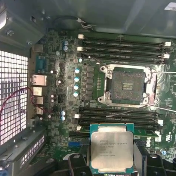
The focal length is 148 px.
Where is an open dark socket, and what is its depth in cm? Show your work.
Pixel: (128, 86)
Opposite edges: (104, 84), (154, 88)
Size in the image = √((154 - 104)² + (88 - 84)²) = 50 px
Actual size ≈ 9.2 cm
Depth = focal length · actual size / size in the image = 148 · 9.2 / 50 = 27.2 cm
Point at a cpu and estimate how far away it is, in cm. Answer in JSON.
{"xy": [110, 147], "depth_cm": 14.6}
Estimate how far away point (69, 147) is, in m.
0.267
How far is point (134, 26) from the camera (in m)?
0.223
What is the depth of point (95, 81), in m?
0.270
